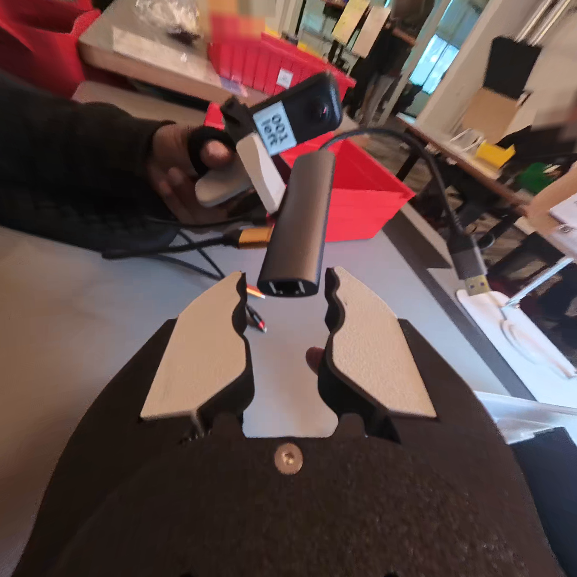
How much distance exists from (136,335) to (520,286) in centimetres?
218.8

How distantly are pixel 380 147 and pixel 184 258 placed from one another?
4.898m

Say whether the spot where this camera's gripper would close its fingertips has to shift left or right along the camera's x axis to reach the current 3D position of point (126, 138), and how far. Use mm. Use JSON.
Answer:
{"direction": "left", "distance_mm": 143}

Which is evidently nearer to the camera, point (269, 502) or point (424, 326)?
point (269, 502)

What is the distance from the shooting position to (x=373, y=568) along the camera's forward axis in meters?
0.037

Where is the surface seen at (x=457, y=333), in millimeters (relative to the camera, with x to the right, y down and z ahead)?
(260, 69, 373)

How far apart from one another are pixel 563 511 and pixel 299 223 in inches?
11.75

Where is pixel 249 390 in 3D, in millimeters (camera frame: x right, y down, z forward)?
(-12, 32, 77)

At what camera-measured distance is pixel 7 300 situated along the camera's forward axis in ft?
0.653

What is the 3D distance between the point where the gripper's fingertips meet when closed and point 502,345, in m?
0.432

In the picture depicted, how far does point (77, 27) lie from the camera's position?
1.694 feet

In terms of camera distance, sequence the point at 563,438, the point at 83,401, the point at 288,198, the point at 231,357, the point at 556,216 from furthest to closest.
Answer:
the point at 556,216 > the point at 563,438 > the point at 83,401 > the point at 288,198 > the point at 231,357

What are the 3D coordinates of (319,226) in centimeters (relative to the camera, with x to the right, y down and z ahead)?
(1.6, -3.2, 12.6)

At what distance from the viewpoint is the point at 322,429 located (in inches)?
8.56

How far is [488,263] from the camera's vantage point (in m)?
2.503

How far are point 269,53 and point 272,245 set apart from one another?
0.784 metres

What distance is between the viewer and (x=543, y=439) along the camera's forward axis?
0.677 feet

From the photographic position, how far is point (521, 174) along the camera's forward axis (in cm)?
134.3

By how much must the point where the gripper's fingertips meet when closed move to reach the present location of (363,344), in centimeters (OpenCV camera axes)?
(2.6, 2.7, -6.3)

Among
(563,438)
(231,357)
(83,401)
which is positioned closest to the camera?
(231,357)

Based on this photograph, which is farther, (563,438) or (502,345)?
(502,345)

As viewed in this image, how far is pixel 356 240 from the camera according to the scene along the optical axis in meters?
0.453

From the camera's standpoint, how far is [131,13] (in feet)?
2.540

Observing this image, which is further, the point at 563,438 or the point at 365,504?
the point at 563,438

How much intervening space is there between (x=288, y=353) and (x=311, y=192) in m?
0.170

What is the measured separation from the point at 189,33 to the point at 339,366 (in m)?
1.118

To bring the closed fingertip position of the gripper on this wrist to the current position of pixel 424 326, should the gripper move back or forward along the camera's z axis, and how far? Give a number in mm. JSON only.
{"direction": "forward", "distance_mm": 214}
